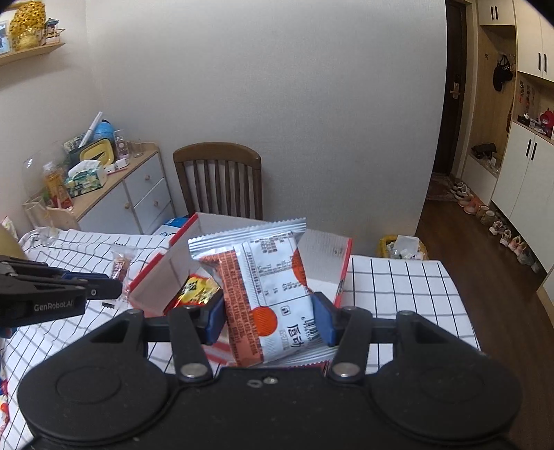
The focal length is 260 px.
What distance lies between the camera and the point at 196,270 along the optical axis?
49.1 cm

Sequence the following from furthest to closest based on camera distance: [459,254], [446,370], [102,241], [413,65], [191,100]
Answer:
[459,254]
[191,100]
[413,65]
[102,241]
[446,370]

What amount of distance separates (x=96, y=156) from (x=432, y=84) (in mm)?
1441

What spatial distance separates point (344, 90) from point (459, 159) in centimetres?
230.6

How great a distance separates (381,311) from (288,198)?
2.886 feet

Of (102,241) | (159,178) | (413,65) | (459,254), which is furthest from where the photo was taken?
(459,254)

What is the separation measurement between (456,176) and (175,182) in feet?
9.320

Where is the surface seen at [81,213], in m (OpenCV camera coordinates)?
(-0.626, -0.075, 0.679)

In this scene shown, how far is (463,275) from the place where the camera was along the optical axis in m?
1.396

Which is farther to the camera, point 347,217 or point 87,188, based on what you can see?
point 347,217

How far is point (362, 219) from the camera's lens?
1230 millimetres

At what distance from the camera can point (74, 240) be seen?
1.957ft

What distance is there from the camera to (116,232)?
0.865 m

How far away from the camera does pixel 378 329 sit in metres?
0.083

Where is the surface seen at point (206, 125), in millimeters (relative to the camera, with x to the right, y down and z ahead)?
(-287, -486, 1033)

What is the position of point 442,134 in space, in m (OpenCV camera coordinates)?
(1.885, -1.118, 2.220)

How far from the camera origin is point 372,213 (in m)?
1.201

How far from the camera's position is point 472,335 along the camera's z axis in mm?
321

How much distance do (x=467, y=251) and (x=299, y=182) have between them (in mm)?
1481

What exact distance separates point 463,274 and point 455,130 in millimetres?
1776

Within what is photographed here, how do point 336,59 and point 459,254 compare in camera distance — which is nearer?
point 336,59

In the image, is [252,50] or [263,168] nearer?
[252,50]

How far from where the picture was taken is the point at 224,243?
0.458 feet
